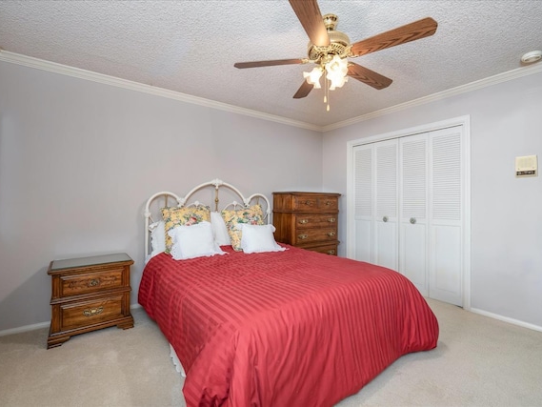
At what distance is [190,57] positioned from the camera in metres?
2.46

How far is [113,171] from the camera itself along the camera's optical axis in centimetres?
295

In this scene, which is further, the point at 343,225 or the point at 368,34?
the point at 343,225

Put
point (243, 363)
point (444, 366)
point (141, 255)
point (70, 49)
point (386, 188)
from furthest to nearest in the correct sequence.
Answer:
point (386, 188), point (141, 255), point (70, 49), point (444, 366), point (243, 363)

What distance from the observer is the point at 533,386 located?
1754mm

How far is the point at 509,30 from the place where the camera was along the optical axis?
6.52 feet

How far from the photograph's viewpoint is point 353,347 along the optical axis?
1.67m

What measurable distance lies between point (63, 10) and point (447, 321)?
4007mm

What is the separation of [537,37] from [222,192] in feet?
10.8

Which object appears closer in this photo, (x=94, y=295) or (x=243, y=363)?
(x=243, y=363)

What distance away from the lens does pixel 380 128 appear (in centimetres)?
384

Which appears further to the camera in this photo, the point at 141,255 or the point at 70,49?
the point at 141,255

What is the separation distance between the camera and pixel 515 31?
1996mm

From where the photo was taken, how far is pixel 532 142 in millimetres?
2518

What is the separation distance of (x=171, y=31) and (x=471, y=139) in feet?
10.0

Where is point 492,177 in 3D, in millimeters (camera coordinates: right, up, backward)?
(2254, 260, -2782)

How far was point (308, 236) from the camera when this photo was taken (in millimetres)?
3858

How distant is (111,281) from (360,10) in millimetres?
2876

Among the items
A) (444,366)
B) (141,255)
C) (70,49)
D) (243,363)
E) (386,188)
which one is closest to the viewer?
(243,363)

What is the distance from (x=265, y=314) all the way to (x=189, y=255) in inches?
56.7

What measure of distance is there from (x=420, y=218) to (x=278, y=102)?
2295mm

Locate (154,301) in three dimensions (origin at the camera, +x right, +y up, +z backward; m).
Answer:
(-0.98, -0.83, -2.40)

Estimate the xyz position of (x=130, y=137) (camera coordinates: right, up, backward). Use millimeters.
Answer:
(-1500, 700, -3032)
